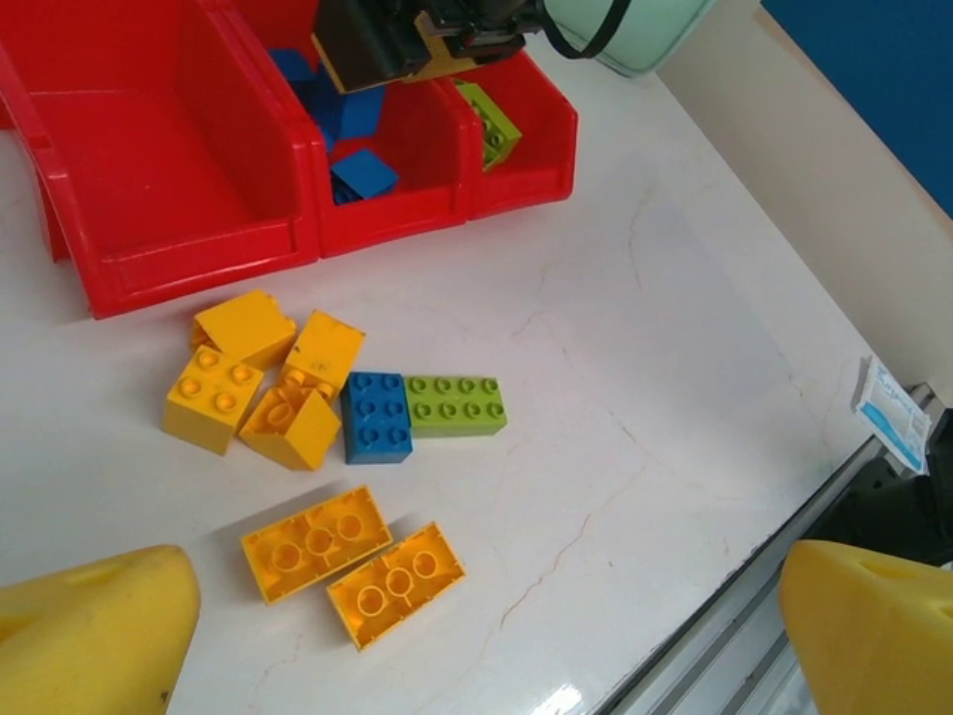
Query: From the camera's view, is my hand to the left of the blue lego @ (x=377, y=416)? Answer yes or no.
Result: No
Query: Horizontally in the image, which side of the green lego @ (x=454, y=404) is the gripper on?
Result: Right
